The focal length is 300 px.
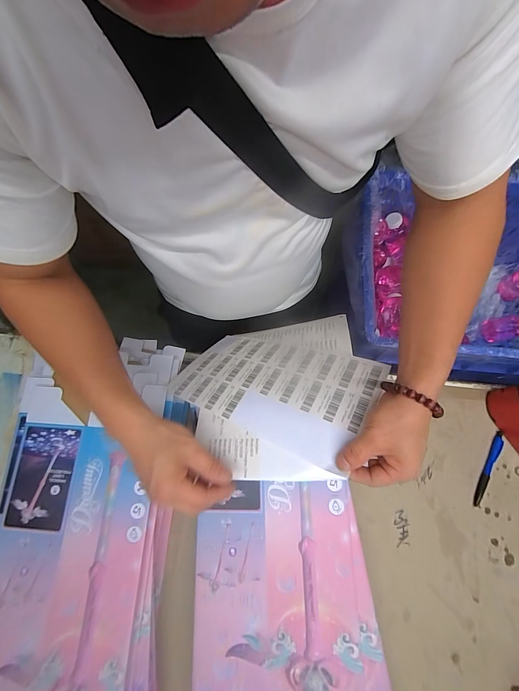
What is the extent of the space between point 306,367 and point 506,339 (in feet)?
2.138

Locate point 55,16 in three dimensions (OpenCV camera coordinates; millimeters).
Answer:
(-93, -150, 137)

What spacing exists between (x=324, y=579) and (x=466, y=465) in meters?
0.306

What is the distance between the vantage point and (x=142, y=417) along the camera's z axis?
11.76 inches

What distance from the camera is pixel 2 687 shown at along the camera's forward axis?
35.5cm

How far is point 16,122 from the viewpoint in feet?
0.546

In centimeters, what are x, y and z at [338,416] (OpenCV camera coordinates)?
(9.4, 8.5, 35.6)

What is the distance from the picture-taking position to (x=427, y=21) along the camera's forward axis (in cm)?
16.4

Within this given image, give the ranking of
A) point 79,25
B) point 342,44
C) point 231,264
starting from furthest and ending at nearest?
point 231,264
point 342,44
point 79,25

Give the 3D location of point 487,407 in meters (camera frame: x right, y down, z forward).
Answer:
(0.392, 0.106, 0.522)

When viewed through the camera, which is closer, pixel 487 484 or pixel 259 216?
pixel 259 216

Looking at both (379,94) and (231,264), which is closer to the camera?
(379,94)

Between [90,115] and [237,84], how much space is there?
8.6cm

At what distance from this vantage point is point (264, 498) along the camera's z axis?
0.403 m

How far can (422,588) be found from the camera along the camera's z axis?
1.483 ft

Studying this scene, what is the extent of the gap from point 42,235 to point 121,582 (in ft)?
1.372

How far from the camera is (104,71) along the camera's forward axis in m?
0.154

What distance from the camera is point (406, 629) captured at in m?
0.435

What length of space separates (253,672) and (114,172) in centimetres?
53.9

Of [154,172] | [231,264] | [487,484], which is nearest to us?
[154,172]

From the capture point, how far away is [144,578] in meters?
0.391

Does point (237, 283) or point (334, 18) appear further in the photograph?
point (237, 283)

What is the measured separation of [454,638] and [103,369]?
23.99 inches
